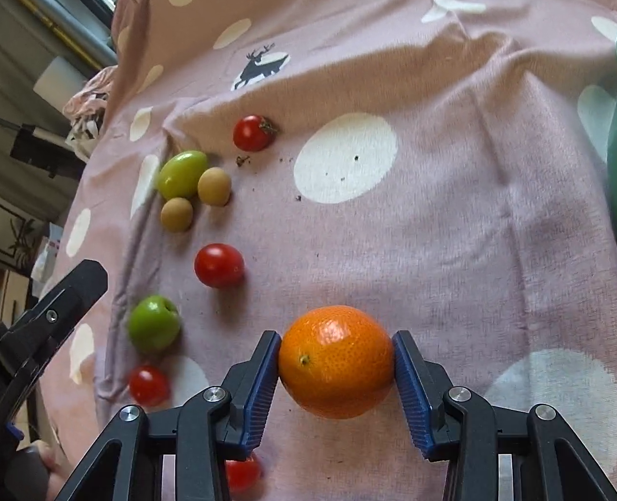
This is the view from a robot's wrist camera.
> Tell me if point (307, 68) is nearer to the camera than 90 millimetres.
No
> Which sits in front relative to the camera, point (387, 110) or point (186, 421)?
Looking at point (387, 110) and point (186, 421), what sits nearer the lens is point (186, 421).
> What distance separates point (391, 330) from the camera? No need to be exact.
The camera is separated from point (391, 330) by 125 millimetres.
